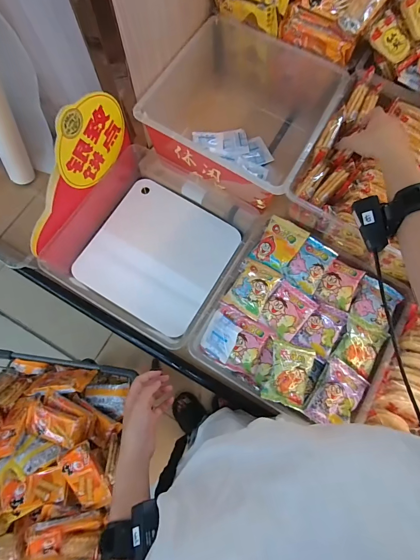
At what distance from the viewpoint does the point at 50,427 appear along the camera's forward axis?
0.60 m

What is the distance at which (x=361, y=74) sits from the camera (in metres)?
0.55

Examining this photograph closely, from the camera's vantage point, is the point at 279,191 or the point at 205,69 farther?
the point at 205,69

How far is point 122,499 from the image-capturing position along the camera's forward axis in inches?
15.65

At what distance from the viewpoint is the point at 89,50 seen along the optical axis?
0.45 meters

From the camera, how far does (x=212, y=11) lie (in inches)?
23.46

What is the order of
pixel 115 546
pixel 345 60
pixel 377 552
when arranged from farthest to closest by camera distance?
pixel 345 60 > pixel 115 546 > pixel 377 552

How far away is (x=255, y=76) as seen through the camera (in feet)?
2.16

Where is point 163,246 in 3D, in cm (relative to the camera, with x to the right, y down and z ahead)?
(-9.8, -7.0, 63.6)

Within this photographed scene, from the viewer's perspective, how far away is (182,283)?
0.61 meters

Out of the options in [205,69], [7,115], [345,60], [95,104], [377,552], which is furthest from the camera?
[205,69]

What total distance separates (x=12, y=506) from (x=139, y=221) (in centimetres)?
57.3

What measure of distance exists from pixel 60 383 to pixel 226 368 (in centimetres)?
37.2

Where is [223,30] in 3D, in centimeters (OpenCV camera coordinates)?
(2.8, -50.2, 61.2)

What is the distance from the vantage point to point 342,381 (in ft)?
1.63

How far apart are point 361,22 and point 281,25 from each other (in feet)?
0.49

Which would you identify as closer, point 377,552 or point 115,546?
point 377,552

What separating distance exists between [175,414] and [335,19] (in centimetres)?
127.1

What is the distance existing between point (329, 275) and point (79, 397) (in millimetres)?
580

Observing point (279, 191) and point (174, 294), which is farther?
point (174, 294)

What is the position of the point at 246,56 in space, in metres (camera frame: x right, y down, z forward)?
(0.077, -0.467, 0.636)

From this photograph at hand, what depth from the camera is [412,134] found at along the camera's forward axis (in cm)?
51.6

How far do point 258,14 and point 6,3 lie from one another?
412mm
